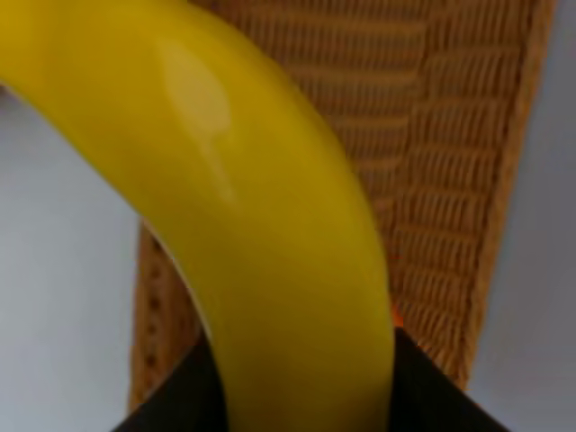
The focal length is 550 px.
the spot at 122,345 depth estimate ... 31.5 cm
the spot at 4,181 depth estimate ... 26.1 cm
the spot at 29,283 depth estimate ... 28.1 cm
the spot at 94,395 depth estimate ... 31.7 cm
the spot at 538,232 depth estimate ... 31.8 cm
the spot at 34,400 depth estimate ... 30.2 cm
